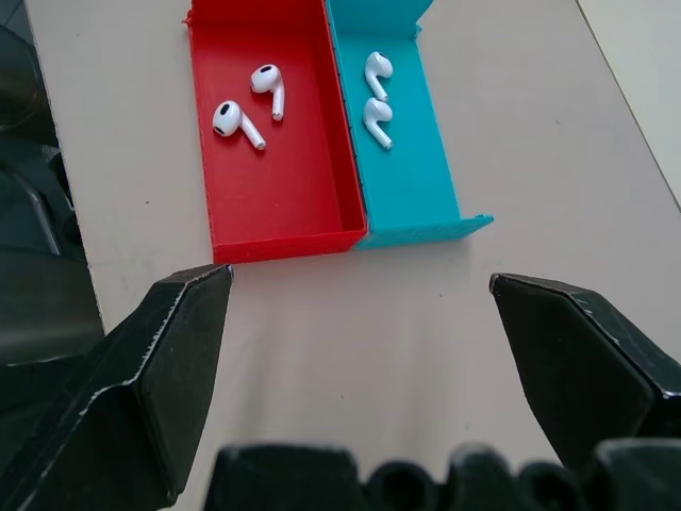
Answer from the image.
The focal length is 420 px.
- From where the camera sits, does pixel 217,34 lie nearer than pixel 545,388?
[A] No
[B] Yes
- [A] No
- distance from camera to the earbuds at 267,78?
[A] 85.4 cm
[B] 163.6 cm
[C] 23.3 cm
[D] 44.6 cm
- [C] 23.3 cm
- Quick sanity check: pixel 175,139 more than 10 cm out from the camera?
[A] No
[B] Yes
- [B] Yes
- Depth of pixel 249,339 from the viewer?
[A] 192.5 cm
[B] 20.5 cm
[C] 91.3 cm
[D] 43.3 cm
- [B] 20.5 cm
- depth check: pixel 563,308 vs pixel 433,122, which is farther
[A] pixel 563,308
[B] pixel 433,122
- [B] pixel 433,122
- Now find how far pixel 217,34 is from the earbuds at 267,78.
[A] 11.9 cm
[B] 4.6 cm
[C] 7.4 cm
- [B] 4.6 cm
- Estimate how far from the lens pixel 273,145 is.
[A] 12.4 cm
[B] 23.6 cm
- [B] 23.6 cm
